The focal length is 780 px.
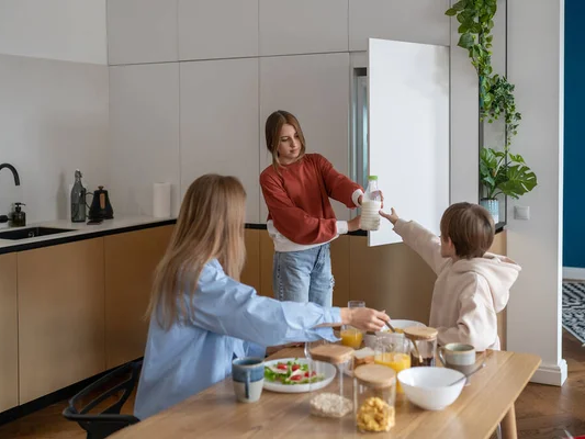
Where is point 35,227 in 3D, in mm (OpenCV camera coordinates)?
(-1438, 46, 4368)

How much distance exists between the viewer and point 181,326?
6.80 feet

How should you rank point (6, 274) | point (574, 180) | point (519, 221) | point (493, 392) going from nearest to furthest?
point (493, 392) < point (6, 274) < point (519, 221) < point (574, 180)

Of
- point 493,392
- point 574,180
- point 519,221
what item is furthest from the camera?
point 574,180

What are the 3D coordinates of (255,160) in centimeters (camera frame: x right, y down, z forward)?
(-22, -34, 451)

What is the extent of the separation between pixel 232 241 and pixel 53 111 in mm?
2805

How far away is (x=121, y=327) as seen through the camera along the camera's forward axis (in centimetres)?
429

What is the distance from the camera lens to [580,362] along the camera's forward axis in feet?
15.1

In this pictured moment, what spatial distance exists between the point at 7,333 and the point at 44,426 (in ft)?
1.62

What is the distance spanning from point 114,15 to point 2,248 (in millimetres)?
2025

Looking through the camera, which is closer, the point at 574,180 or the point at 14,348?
the point at 14,348

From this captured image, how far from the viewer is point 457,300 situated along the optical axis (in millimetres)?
2392

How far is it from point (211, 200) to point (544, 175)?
2.53 meters

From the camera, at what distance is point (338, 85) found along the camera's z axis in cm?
422

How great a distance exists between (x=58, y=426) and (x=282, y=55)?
7.49 ft

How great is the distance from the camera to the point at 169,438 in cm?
165

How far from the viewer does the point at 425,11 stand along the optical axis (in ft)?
13.2

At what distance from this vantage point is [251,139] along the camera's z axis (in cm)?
452

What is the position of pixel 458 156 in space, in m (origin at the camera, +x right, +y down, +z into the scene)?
(0.87, -0.33, 4.08)

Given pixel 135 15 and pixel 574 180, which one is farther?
pixel 574 180

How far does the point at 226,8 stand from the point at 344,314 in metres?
2.92

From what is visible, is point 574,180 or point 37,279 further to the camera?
point 574,180

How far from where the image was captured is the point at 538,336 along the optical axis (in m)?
4.22
